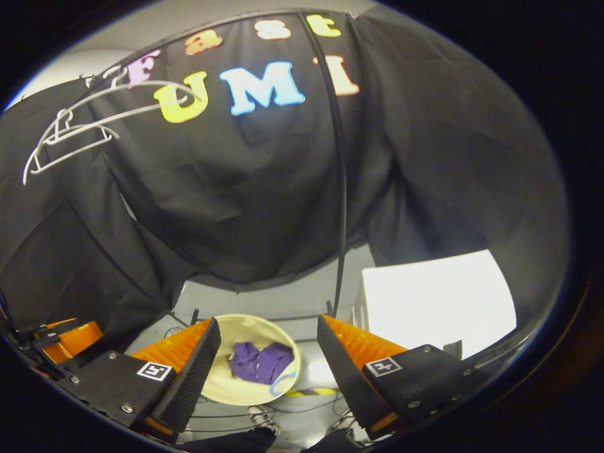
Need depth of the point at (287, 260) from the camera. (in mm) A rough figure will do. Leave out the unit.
1212

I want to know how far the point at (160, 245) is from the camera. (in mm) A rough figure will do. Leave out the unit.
1060

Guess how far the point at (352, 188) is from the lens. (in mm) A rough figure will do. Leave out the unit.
1086

